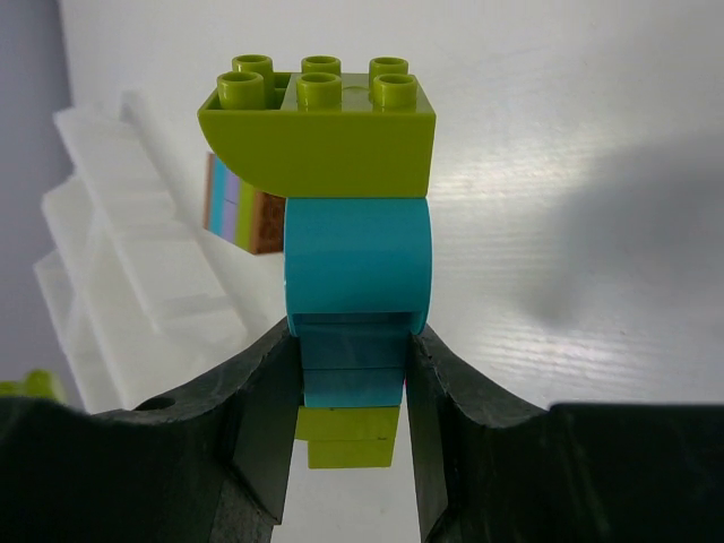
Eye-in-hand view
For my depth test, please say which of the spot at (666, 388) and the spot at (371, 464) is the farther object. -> spot at (666, 388)
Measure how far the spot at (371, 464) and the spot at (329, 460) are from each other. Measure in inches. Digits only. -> 0.6
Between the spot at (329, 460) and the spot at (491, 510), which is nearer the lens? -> spot at (491, 510)
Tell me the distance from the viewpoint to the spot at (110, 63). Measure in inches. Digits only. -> 20.8
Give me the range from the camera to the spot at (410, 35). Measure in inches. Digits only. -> 9.9
